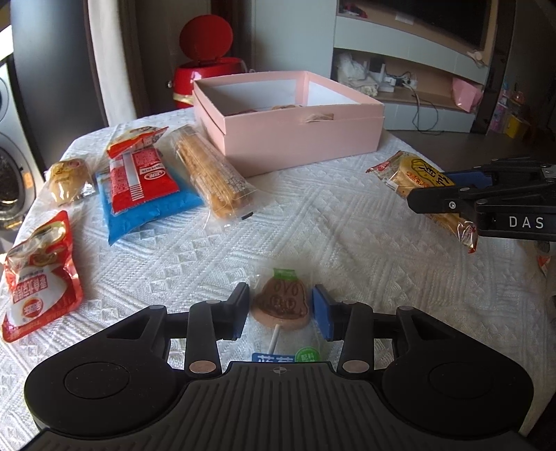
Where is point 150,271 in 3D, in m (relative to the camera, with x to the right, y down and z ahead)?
(-0.096, 0.031, 0.175)

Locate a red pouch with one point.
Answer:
[38, 274]

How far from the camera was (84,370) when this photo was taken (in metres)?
0.05

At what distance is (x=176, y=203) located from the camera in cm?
21.5

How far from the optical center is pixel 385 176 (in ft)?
0.59

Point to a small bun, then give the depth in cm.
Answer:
(68, 180), 21.0 cm

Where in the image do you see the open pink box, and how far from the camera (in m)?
[299, 139], 0.257 m

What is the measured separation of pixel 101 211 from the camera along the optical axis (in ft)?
0.72

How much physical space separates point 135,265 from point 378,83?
1935 mm

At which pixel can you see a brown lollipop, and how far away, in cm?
[280,302], 15.0 cm

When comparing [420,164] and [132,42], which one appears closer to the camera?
[420,164]

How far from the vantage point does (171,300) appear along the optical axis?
160 millimetres

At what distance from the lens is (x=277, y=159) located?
26.1 centimetres

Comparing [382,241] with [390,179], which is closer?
[390,179]

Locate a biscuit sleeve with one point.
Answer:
(212, 177)

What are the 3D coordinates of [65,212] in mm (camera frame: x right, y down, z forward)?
(-215, -17, 197)

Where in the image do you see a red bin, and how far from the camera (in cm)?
(205, 69), 64.5 cm

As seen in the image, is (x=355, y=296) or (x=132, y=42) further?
(x=132, y=42)

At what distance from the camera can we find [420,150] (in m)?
1.52

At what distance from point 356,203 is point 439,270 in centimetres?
9.9

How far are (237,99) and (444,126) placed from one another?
7.042 feet

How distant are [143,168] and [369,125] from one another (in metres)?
0.25

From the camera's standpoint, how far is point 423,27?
121.9 cm
